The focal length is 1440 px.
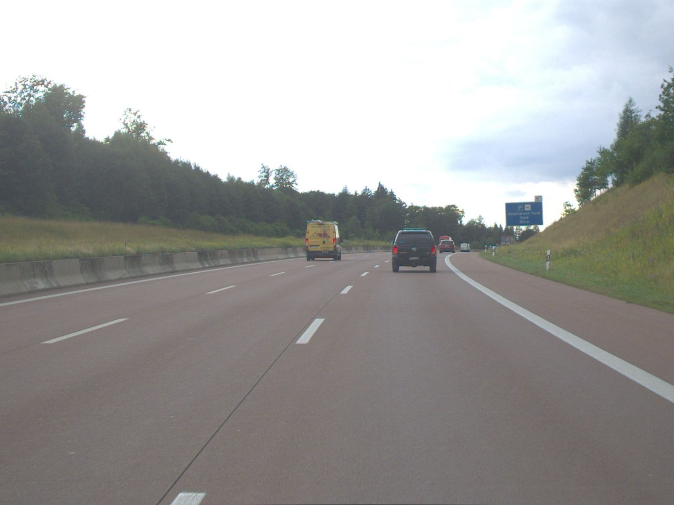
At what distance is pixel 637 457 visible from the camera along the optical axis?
9870 mm

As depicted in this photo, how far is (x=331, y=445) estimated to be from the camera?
10.4m

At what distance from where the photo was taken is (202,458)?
9.79 meters

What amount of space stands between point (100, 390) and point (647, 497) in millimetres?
6970

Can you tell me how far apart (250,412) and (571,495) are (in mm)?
4313

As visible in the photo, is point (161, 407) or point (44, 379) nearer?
point (161, 407)

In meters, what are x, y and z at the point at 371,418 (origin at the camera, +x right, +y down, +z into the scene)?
(0.29, 1.36, 11.95)

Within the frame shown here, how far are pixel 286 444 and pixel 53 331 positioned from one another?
12193 mm

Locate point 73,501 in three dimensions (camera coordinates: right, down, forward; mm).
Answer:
(-1492, 1397, 8196)

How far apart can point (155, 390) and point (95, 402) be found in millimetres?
1136

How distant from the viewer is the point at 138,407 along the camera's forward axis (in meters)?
12.6

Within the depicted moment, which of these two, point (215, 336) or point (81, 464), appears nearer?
point (81, 464)

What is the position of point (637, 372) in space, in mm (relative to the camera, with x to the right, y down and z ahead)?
(3340, 1326, 15998)

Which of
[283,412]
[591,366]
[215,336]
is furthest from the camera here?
[215,336]

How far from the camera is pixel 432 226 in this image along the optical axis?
60385mm

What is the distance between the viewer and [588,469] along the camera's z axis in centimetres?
927

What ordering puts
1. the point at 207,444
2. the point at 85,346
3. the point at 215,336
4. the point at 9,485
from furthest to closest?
the point at 215,336 > the point at 85,346 > the point at 207,444 > the point at 9,485

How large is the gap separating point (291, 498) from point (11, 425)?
3.86 meters

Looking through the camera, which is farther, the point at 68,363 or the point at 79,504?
the point at 68,363

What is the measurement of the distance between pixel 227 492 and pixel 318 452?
1.70 metres

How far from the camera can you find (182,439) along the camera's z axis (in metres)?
10.7

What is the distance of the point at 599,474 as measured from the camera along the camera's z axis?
30.0 ft

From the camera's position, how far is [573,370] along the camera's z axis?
52.7ft
